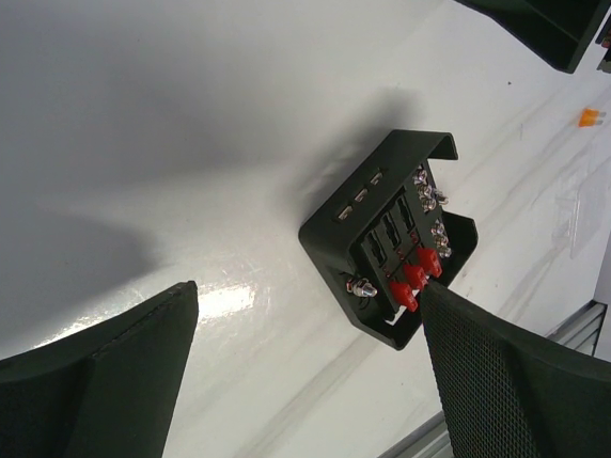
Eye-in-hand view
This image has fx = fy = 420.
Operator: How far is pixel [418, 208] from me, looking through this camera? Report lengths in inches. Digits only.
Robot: 8.3
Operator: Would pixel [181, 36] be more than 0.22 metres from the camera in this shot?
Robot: no
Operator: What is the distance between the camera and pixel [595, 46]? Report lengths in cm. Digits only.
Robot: 38.2
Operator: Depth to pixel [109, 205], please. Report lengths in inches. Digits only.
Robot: 5.6
